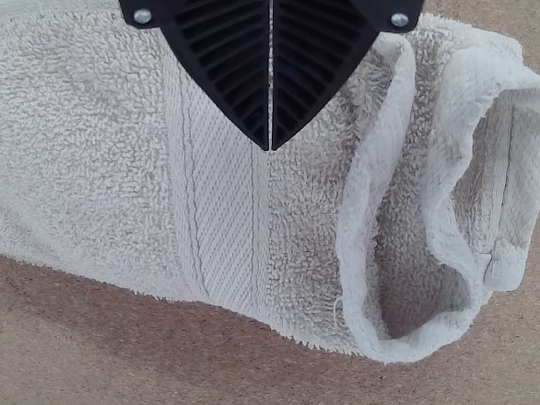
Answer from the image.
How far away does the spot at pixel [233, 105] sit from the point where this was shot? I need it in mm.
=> Relative to the camera, the spot at pixel [233, 105] sits at a depth of 121 mm.
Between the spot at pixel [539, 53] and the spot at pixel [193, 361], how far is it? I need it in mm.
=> In the real scene, the spot at pixel [193, 361] and the spot at pixel [539, 53] are separated by 187 mm, point to point.
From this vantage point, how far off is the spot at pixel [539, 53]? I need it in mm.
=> The camera is separated from the spot at pixel [539, 53] by 169 mm.
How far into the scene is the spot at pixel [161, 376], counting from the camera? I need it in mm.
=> The z-distance from the camera to the spot at pixel [161, 376] is 191 mm.
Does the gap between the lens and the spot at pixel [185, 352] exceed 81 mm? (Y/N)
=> Y
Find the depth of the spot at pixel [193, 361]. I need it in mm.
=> From the viewpoint of this photo, the spot at pixel [193, 361] is 189 mm away.
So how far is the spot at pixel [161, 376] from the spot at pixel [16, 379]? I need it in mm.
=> The estimated distance from the spot at pixel [16, 379] to the spot at pixel [161, 376] is 79 mm.
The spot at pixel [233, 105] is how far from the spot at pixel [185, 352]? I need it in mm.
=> The actual distance between the spot at pixel [185, 352] and the spot at pixel [233, 105] is close to 110 mm.
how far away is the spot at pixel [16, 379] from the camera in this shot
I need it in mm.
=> The spot at pixel [16, 379] lies at roughly 201 mm from the camera.
